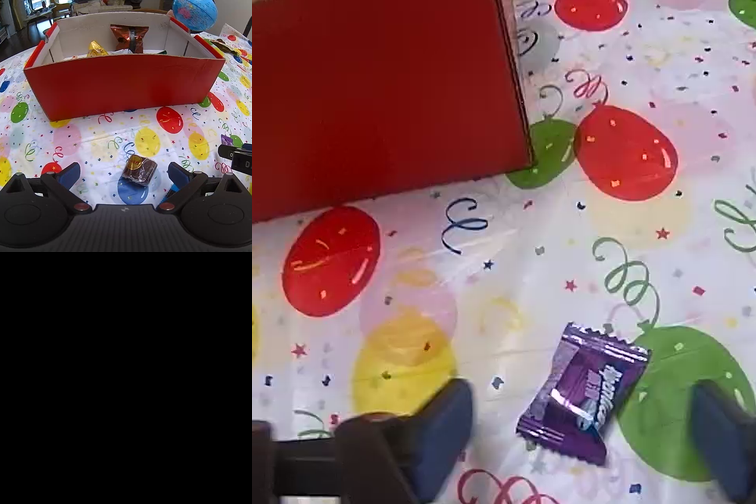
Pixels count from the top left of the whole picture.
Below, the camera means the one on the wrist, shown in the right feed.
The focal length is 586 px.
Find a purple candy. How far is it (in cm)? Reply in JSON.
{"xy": [585, 393], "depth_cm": 17.4}
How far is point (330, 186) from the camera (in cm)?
22.5
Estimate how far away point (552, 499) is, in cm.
16.3
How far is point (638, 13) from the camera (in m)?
0.30
